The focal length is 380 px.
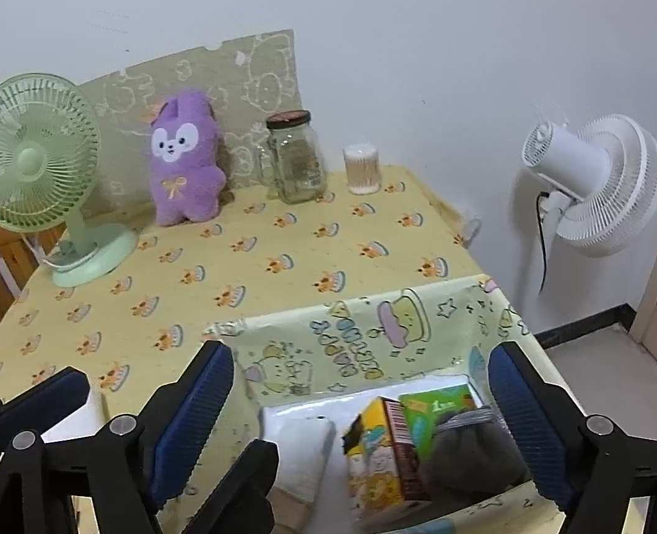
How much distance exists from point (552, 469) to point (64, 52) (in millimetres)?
838

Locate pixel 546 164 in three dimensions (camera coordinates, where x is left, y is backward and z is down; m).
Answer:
(-0.370, -0.558, -0.172)

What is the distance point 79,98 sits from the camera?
388 mm

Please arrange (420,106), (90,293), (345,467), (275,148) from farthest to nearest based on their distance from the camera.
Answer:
1. (420,106)
2. (275,148)
3. (90,293)
4. (345,467)

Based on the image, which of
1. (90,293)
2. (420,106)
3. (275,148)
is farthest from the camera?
(420,106)

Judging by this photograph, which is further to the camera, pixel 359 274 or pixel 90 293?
pixel 90 293

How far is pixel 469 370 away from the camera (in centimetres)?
27.4

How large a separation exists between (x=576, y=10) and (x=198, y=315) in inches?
35.27

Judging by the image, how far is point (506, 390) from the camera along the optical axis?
97 millimetres

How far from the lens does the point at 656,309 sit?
932 mm

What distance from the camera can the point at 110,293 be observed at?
0.475 m

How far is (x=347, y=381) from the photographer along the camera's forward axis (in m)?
0.272

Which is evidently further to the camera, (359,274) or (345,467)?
(359,274)

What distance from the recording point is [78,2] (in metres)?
0.461

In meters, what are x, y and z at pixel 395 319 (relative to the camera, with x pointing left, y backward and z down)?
(-0.044, -0.250, 0.035)

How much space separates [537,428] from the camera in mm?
76

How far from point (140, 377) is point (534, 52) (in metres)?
0.850

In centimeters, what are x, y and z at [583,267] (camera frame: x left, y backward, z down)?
(-74.8, -94.6, 1.1)

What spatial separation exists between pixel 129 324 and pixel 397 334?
0.330 m

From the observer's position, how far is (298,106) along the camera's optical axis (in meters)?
0.640

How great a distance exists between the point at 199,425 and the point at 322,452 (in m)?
0.174

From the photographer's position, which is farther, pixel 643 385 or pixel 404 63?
pixel 643 385

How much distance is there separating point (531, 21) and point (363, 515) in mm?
824
